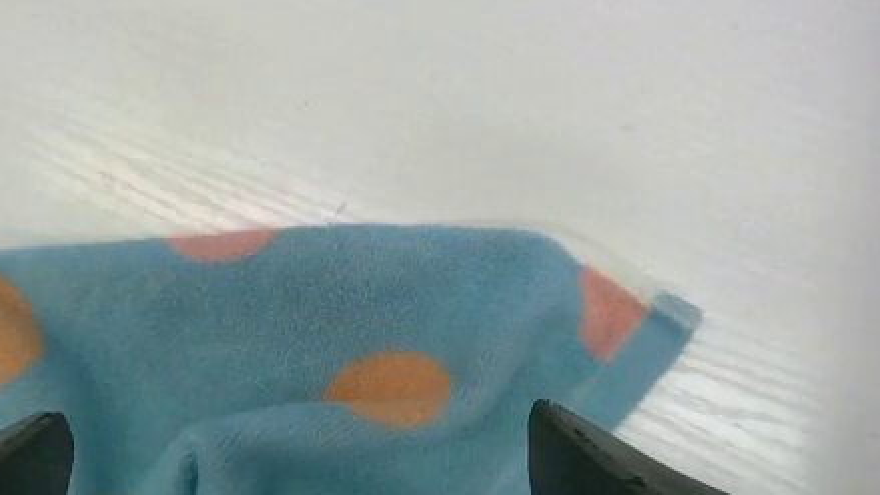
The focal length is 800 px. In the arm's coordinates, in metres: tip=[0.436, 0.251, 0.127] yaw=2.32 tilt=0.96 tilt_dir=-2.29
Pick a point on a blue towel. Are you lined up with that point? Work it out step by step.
Blue towel: at (295, 407)
Where the gripper would land if lowered vertically: (347, 413)
Gap right in the image ≈ -0.016 m
Gap up in the image ≈ 0.002 m
Image right, in the arm's axes = (cos(yaw), sin(yaw)) = (cos(2.32), sin(2.32)) = (-0.681, 0.732)
Image up, in the arm's axes = (-sin(yaw), cos(yaw)) = (-0.732, -0.681)
Move = gap right × image right + gap up × image up = -0.016 × (-0.681, 0.732) + 0.002 × (-0.732, -0.681) = (0.009, -0.013) m
Goal = tip + move = (0.436, 0.251) + (0.009, -0.013) = (0.445, 0.238) m
Length of the move = √(0.009² + (-0.013)²) = 0.016 m
Lined up (within 0.02 m)? 0.016 < 0.02, so yes
